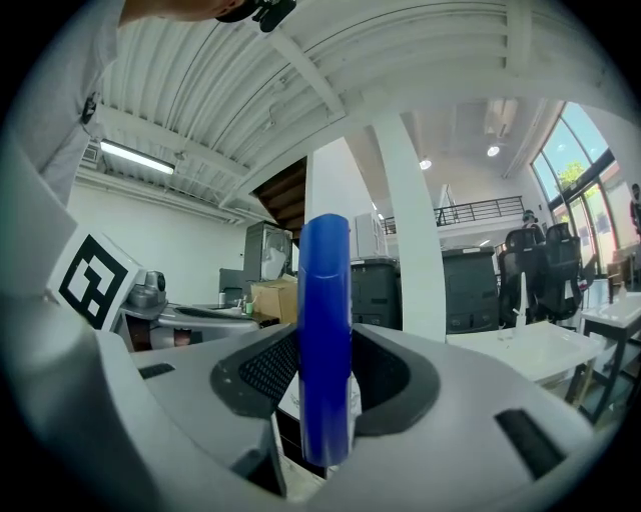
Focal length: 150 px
Give me the depth of the blue bottle seen at (325, 339).
0.08 metres
Estimate the real-world distance between the blue bottle seen at (325, 339) and the point at (251, 135).
2.30 metres
From this vantage point, how far off is the point at (253, 123)?
1.37 metres
Tell me if the point at (226, 211) is nearer to the camera than 2 metres. Return a boolean.
false
Can you tell how far the point at (448, 237) is from the camera?
4.80 metres
Tell me: the point at (283, 218) or the point at (251, 135), which is nearer the camera?
the point at (251, 135)
I want to know how far the point at (215, 280) is from the camera.
2.91 metres
Length of the straight line joining the point at (448, 237) and the point at (283, 218)?
5.81 metres
